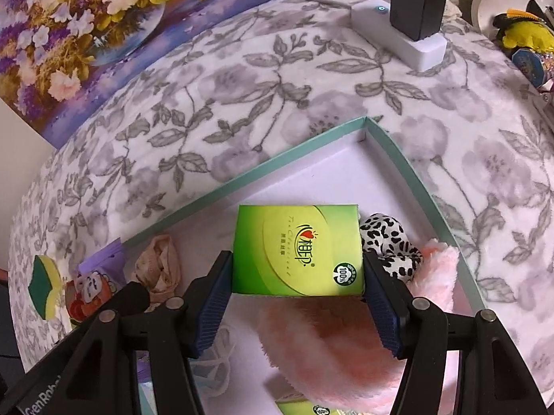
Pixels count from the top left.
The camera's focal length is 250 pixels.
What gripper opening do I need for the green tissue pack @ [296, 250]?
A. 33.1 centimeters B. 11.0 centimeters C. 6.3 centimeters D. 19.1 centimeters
C
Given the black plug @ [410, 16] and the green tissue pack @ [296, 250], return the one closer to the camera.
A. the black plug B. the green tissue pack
B
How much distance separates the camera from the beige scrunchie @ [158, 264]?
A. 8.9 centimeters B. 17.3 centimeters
B
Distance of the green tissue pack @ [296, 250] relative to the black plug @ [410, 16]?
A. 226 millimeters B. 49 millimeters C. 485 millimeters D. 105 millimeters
A
